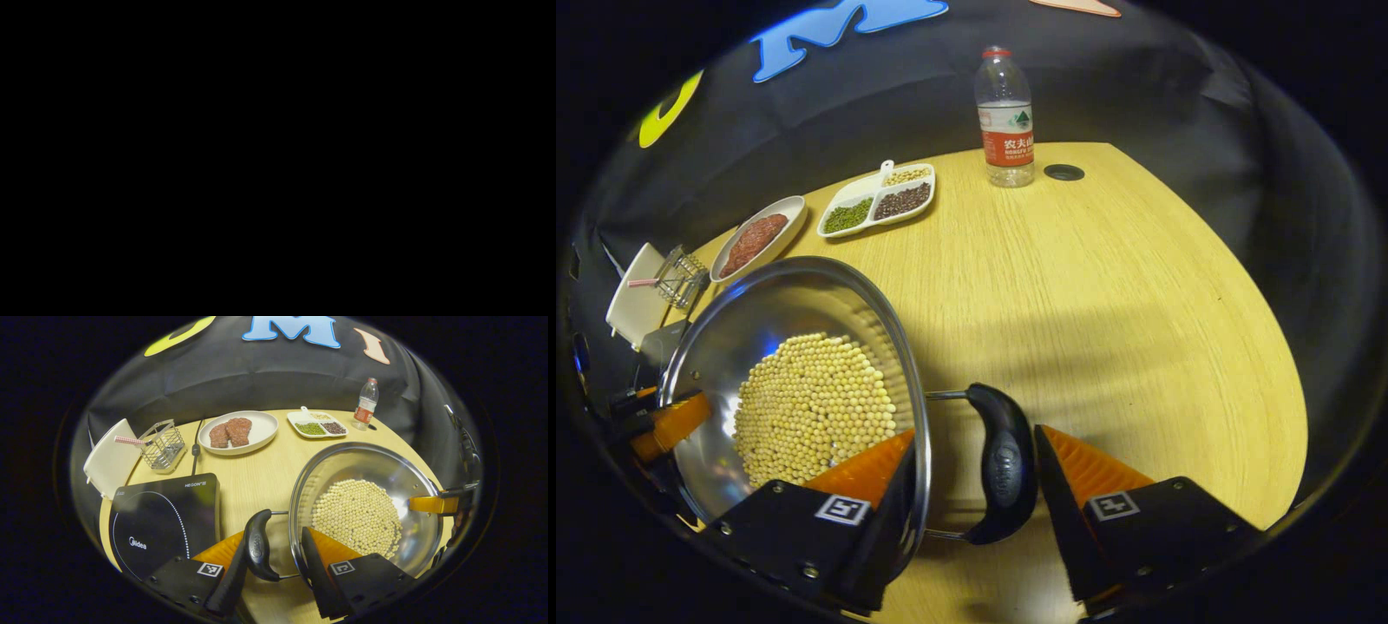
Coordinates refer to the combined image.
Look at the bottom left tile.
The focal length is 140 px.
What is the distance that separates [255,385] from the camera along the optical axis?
372 mm

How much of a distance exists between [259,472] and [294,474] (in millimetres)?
66

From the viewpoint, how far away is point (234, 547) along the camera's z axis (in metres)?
0.10

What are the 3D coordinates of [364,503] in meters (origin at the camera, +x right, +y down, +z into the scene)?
(0.155, 0.064, 0.190)

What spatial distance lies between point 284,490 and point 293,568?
14.5cm

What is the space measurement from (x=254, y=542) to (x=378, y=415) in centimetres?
78.7

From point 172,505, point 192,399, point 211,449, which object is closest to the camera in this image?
point 172,505

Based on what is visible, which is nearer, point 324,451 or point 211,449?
point 324,451

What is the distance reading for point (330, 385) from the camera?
15.02 inches

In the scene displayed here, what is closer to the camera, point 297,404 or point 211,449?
point 211,449

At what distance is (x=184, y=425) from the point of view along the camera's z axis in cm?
42.1

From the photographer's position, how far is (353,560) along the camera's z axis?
0.200 ft

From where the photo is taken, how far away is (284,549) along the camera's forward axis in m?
0.16

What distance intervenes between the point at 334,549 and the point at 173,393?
597 mm

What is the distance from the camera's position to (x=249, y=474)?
252 millimetres

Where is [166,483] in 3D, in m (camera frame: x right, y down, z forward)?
(-0.175, 0.023, 0.174)

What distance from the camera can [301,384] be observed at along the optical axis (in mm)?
381
